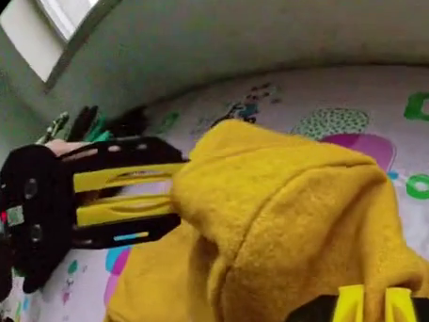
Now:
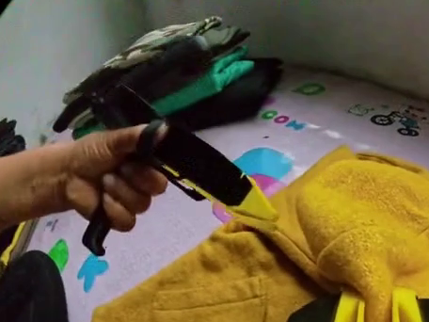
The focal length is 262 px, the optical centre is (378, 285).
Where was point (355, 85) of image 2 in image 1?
[205, 93]
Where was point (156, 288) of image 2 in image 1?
out of view
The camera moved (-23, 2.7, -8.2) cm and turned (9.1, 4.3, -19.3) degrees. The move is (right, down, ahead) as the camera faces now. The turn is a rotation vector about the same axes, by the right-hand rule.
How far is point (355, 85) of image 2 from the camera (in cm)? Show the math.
Match in image 1: (205, 93)
Lens distortion: too large to triangulate
Depth by eye ≈ 59.1 cm
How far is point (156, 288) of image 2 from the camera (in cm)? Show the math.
Match in image 1: out of view, so can't triangulate
Depth by eye ≈ 26.9 cm
